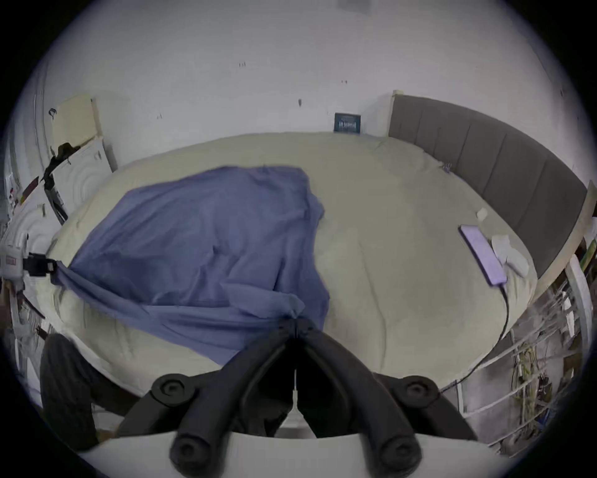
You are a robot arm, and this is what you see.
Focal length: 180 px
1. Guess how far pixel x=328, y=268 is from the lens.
24.9 centimetres
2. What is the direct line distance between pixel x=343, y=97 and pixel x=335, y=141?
46.6 centimetres
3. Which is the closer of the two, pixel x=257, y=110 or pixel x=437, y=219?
pixel x=437, y=219
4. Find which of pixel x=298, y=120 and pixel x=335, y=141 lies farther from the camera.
pixel x=298, y=120
